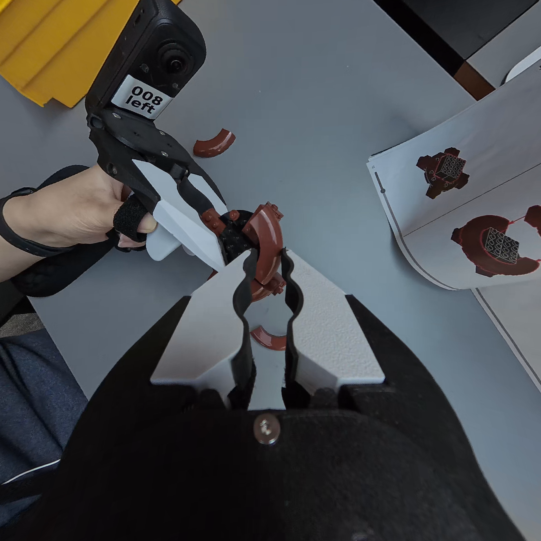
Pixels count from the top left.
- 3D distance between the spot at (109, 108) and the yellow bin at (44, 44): 18 centimeters
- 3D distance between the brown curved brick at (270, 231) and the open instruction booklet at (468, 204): 18 centimeters
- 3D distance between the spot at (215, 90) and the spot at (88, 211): 22 centimeters
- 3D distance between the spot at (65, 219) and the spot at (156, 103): 12 centimeters
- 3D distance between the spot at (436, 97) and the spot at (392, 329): 26 centimeters
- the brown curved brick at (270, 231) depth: 15 centimeters
